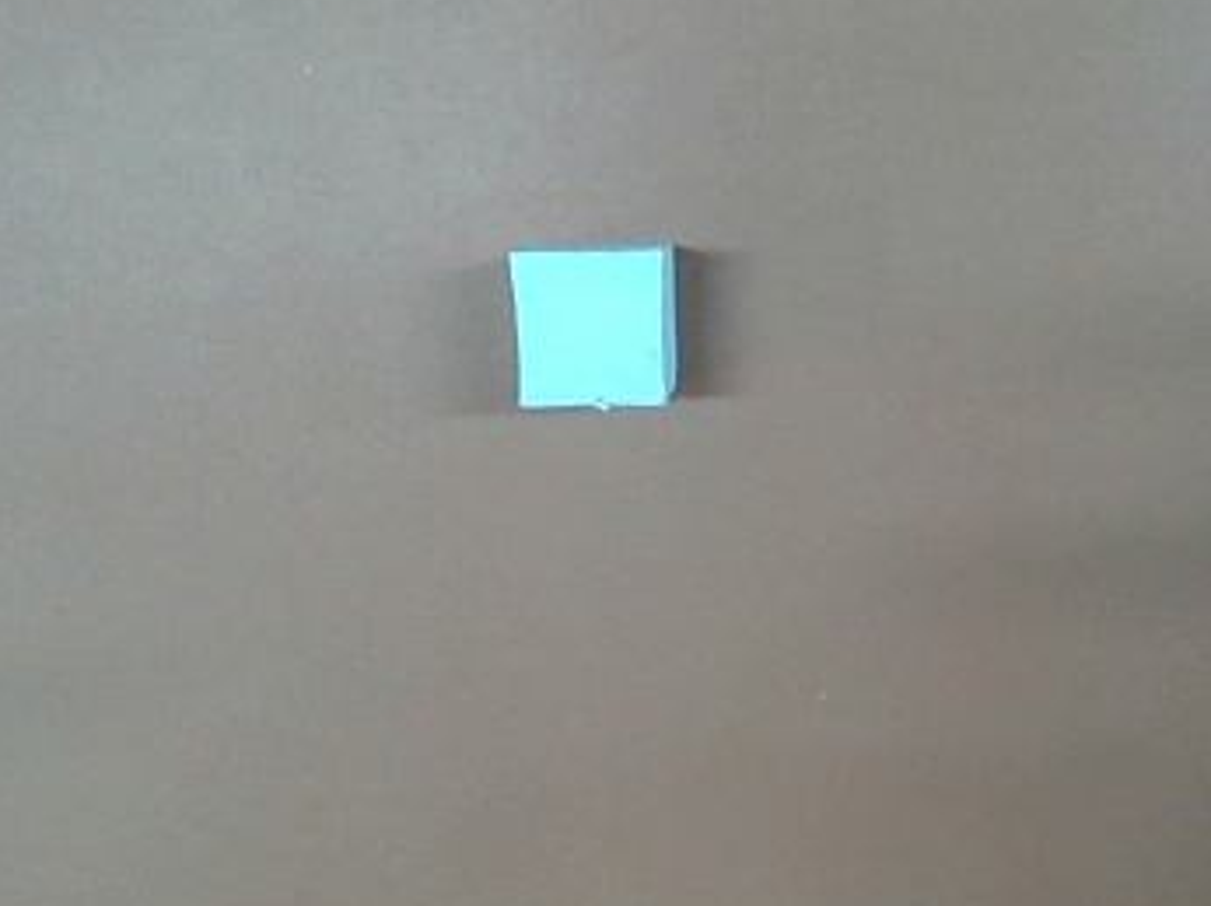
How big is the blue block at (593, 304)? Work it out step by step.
True span ~ 6.0 cm
Opposite edges: (592, 248), (597, 406)
Span in the image = sqrt((597 - 592)**2 + (406 - 248)**2) = 158 px
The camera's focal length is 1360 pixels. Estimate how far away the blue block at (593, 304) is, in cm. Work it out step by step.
Distance from the camera = focal length * true span / span in the image = 1360 * 6.0 / 158 = 51.6 cm
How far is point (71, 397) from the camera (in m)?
0.594
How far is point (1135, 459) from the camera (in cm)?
58.3
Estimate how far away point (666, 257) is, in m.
0.521
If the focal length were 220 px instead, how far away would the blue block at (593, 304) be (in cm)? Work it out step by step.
Distance from the camera = focal length * true span / span in the image = 220 * 6.0 / 158 = 8.4 cm
